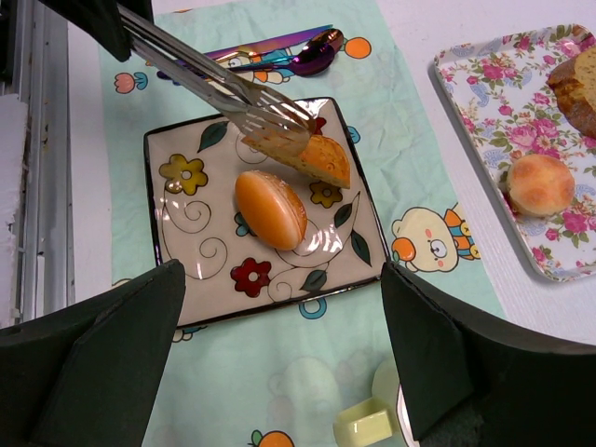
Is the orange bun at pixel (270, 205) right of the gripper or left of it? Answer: Easy: left.
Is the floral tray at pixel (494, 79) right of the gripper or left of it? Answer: Easy: right.
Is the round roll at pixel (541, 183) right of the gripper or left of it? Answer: Easy: right.
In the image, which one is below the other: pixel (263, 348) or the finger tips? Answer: In the image, pixel (263, 348) is below the finger tips.
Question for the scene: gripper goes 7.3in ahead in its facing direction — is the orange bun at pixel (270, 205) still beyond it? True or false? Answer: false
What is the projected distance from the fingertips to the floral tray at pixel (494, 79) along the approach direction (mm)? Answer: Close to 337mm.
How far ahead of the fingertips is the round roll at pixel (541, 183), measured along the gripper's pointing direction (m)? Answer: 0.176m ahead.
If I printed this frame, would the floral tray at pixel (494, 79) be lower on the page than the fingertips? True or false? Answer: False.
